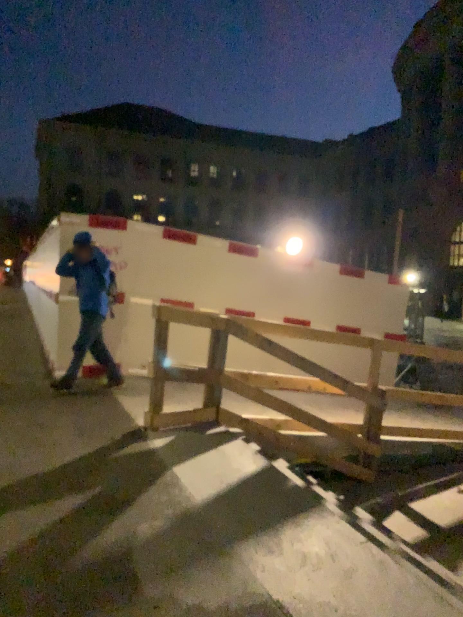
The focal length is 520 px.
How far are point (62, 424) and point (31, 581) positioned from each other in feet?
7.72

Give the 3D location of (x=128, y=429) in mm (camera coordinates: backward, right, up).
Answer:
(-4418, -875, -1085)

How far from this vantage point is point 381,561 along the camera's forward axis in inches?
97.4

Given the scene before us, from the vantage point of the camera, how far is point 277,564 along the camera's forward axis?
2.42 metres

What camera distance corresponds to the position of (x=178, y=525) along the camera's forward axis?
9.10 ft

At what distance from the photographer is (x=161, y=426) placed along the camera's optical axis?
449 cm

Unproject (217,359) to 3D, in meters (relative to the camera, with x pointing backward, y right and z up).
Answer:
(-4.75, -0.12, -0.53)

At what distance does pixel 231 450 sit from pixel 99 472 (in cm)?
100

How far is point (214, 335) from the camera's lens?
15.4 ft

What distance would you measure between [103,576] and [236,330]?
2636mm

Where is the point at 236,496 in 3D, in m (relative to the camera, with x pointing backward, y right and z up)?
(-3.14, 0.03, -1.18)

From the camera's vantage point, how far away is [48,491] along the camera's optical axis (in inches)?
125

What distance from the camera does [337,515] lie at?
301cm

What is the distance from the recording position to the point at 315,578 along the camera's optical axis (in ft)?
7.59

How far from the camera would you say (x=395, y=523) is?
4406mm
